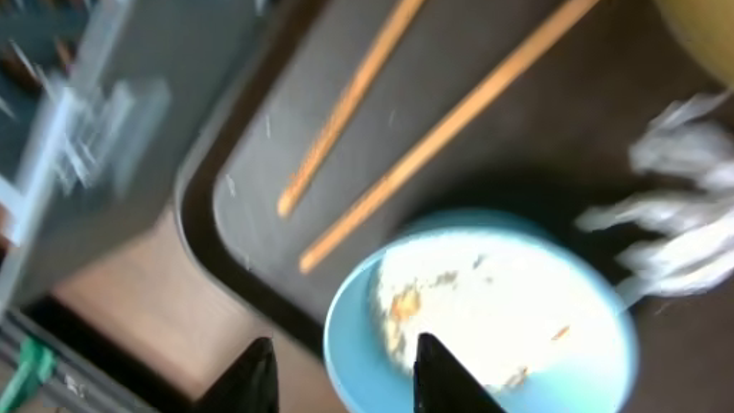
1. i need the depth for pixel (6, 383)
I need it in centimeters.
Roughly 30.3 centimeters from the viewpoint.
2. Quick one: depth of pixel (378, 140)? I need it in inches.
8.2 inches from the camera.
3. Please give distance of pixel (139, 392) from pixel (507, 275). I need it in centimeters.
Around 24.2 centimeters.
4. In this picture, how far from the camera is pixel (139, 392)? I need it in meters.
Roughly 0.292 meters from the viewpoint.
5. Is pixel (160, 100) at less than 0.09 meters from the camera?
No
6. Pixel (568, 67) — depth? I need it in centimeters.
I'd say 18.3 centimeters.
